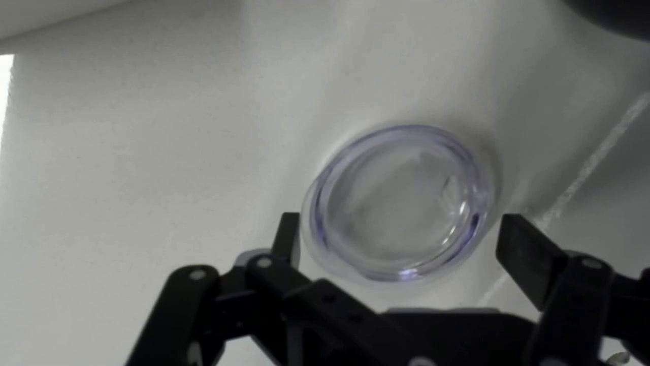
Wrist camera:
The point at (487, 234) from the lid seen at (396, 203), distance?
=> My estimate is 2.0 in.
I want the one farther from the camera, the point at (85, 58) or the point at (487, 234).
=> That's the point at (487, 234).
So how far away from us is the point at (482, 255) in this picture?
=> The point at (482, 255) sits about 7.5 in away.
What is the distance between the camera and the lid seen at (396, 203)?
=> Depth: 6.9 in.
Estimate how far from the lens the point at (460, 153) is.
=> The camera is 6.5 in from the point at (460, 153).
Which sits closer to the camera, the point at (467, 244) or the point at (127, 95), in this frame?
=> The closer one is the point at (127, 95).
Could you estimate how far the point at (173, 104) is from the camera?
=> About 6.0 in from the camera.
